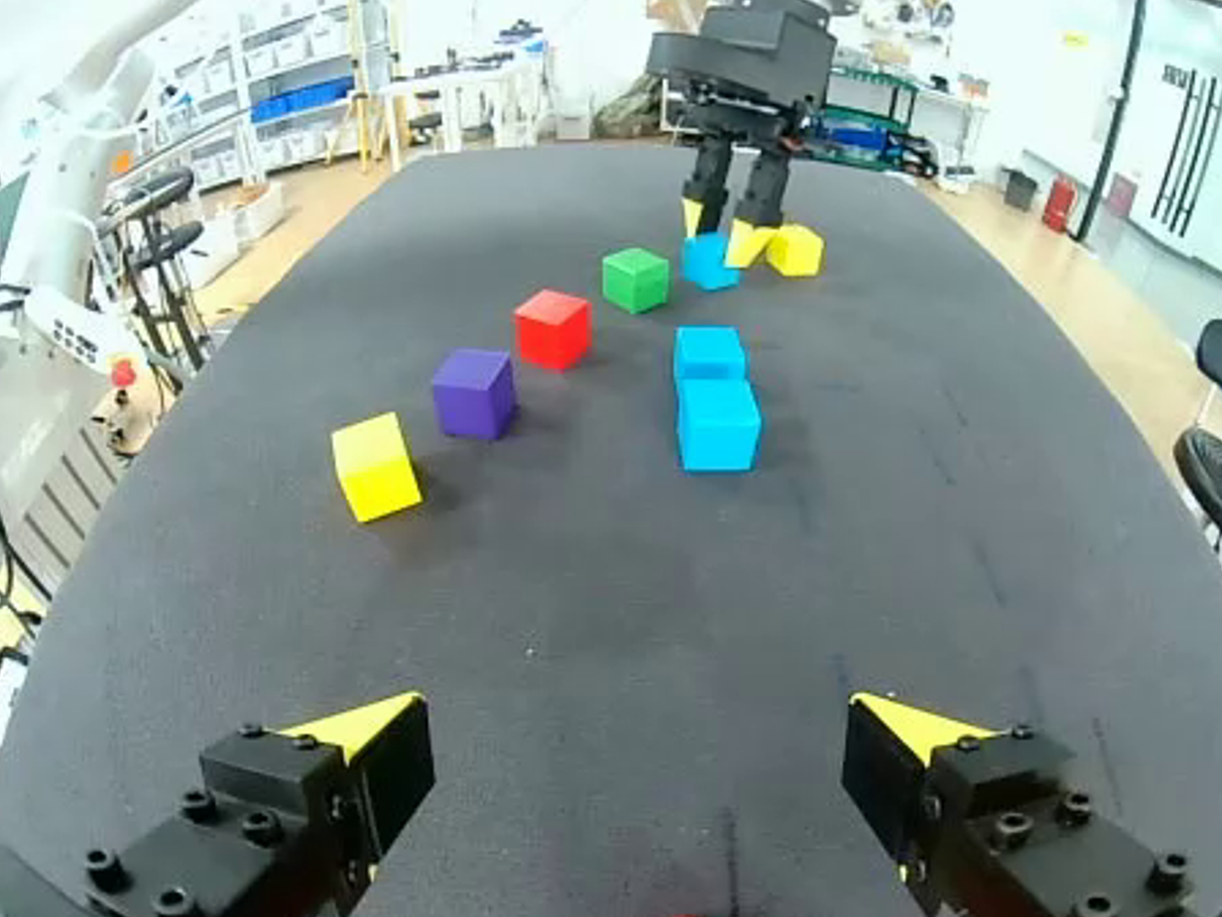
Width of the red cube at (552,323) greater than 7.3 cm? no
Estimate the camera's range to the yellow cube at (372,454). 21.2 cm
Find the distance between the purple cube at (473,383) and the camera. 24.4 cm
